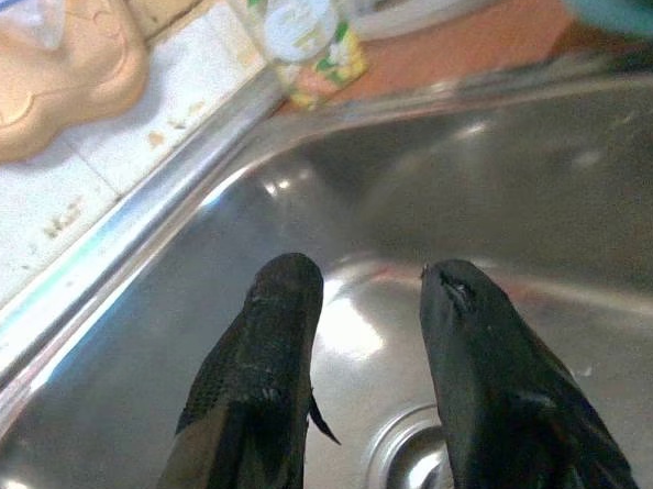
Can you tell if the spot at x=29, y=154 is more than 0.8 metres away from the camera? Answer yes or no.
No.
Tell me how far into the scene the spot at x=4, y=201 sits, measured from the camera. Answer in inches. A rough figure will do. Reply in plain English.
The spot at x=4, y=201 is at a depth of 13 inches.
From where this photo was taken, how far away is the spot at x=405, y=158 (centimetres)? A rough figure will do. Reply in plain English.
The distance from the camera to the spot at x=405, y=158 is 30 centimetres.
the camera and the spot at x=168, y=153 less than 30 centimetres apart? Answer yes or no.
No.
